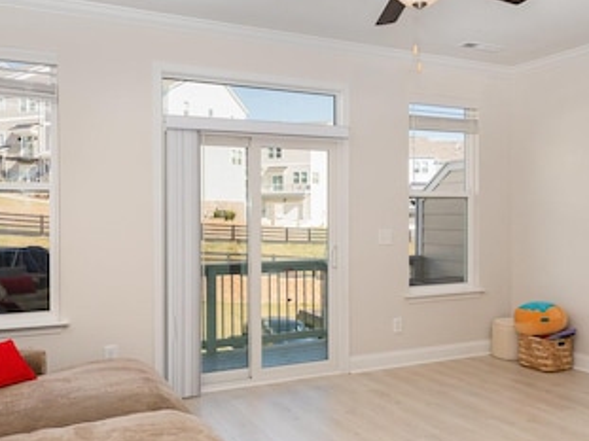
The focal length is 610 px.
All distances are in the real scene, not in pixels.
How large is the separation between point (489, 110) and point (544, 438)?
329 centimetres

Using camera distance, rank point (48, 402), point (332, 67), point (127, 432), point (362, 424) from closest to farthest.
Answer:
point (127, 432) < point (48, 402) < point (362, 424) < point (332, 67)

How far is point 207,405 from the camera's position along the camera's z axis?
4369 mm

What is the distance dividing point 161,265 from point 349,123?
1.95 metres

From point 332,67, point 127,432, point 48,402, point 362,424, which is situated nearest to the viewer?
point 127,432

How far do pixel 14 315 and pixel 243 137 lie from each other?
6.81 feet

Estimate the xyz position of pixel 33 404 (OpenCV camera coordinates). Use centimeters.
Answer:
(-123, 87, 294)

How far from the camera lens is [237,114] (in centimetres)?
484

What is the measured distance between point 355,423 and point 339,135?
235 centimetres

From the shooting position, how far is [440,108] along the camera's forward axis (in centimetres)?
566

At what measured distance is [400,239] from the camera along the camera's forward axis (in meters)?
5.41

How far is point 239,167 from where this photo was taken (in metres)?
4.88

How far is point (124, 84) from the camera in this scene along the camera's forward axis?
4440 mm

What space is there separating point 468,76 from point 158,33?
289 centimetres

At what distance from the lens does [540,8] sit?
163 inches

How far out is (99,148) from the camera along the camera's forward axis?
14.3ft

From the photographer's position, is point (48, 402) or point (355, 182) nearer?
point (48, 402)

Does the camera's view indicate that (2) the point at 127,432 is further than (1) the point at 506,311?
No

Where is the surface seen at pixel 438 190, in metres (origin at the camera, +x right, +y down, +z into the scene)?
(1.37, -0.29, 5.69)

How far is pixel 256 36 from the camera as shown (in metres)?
4.82

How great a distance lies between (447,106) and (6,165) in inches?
147

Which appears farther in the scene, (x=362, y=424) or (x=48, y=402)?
(x=362, y=424)

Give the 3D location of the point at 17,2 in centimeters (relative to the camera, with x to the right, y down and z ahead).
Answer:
(-181, -143, 415)
